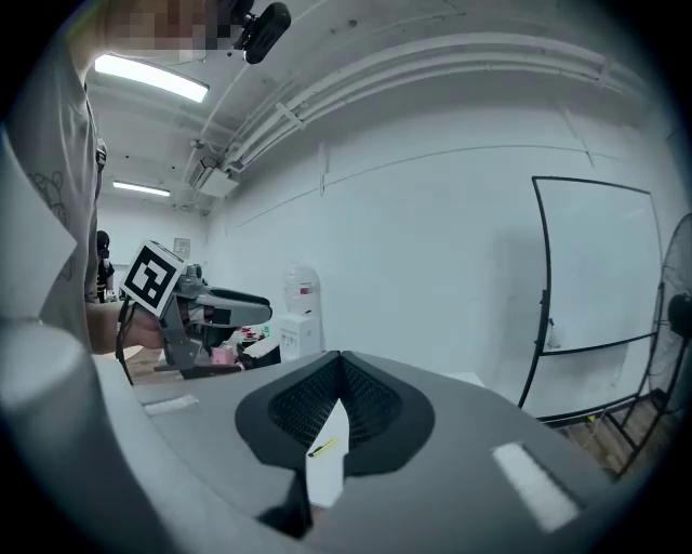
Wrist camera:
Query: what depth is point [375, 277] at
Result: around 4 feet
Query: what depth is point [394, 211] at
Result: around 4 feet
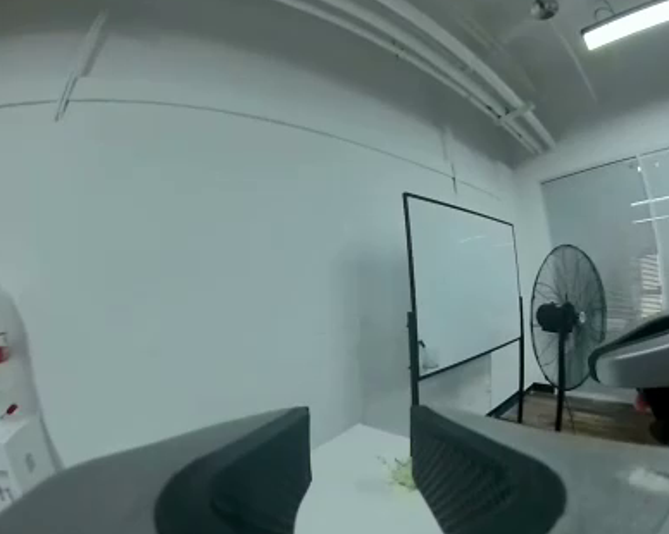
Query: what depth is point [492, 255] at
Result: around 5 feet
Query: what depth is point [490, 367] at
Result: around 6 feet
